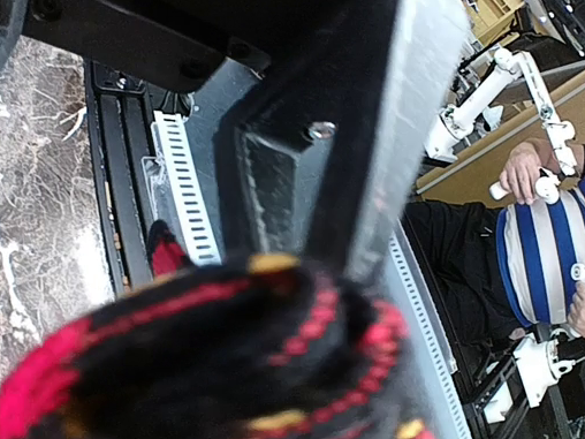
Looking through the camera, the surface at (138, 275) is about 36.3 cm away.
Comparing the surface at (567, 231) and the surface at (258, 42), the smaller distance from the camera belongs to the surface at (258, 42).
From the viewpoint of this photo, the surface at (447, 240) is 100.0 cm away.
